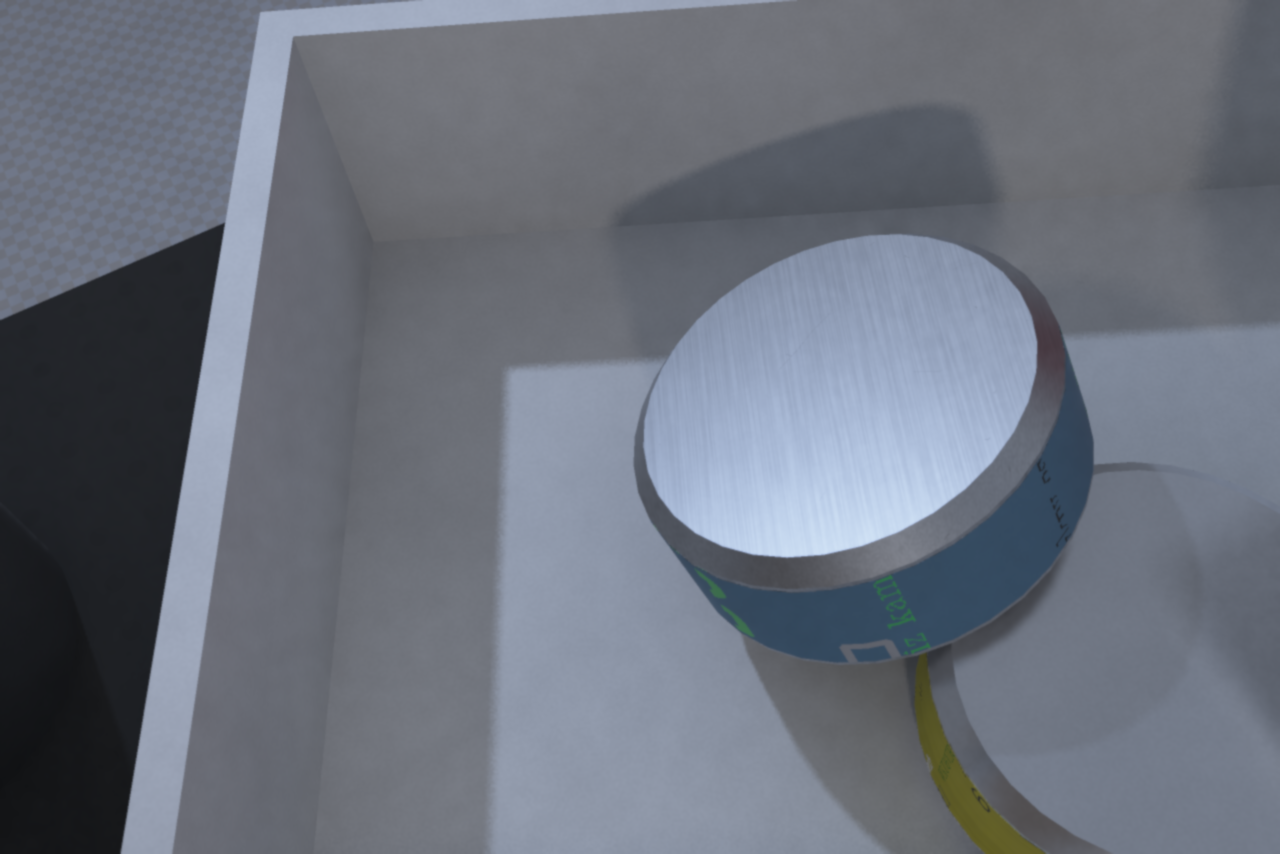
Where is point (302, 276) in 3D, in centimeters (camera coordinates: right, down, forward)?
(-7.2, -3.2, 30.2)

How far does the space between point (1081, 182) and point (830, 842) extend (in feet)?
0.573

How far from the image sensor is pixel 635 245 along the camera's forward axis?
35.9cm

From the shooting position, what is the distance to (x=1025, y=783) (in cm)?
24.9

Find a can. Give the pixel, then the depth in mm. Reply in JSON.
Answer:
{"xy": [868, 448], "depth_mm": 252}

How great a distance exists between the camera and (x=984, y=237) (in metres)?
0.352

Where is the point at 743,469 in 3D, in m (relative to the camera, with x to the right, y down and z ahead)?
(0.019, 0.008, 0.262)

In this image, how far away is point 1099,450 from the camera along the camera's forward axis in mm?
319

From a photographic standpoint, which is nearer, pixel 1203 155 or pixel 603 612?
pixel 603 612

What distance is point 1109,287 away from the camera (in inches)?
13.44

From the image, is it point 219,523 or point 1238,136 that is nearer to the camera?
point 219,523

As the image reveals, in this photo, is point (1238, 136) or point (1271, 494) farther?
point (1238, 136)

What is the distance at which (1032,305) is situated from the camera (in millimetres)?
258

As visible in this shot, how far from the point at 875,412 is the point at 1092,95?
0.383ft

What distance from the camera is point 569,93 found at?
32.1cm

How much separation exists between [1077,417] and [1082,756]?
0.198 ft

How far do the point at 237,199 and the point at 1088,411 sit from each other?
0.633 ft

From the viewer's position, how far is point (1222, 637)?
0.259 meters
